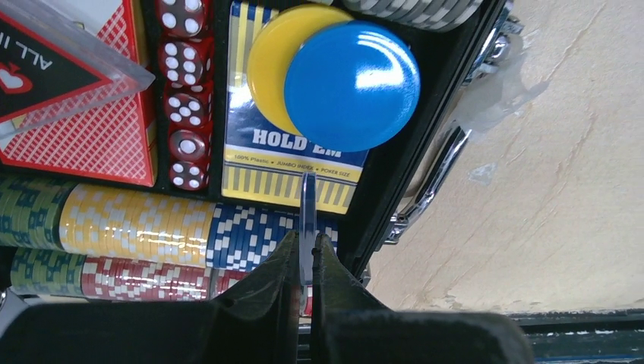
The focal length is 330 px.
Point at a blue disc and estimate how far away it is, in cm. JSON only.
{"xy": [351, 86], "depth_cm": 11.6}
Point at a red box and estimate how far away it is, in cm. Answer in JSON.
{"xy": [97, 144], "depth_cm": 14.2}
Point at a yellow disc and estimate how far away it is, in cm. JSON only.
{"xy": [302, 20], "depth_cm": 10.7}
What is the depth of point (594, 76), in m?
0.159
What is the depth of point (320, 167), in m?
0.155
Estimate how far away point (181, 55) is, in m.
0.119
